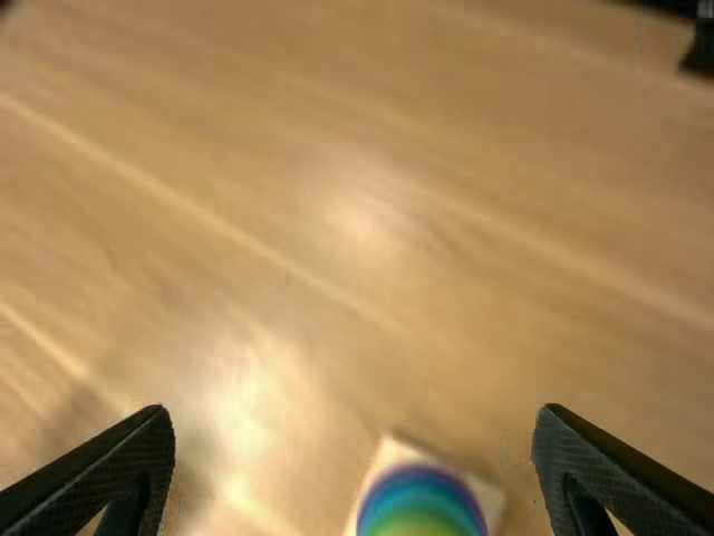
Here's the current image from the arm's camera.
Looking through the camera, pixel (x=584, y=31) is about 37 cm away.
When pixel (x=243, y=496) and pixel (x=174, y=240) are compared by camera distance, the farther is pixel (x=174, y=240).
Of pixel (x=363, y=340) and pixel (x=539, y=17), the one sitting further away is pixel (x=539, y=17).
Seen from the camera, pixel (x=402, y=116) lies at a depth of 37 cm.
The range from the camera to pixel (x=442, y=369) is 31 cm.
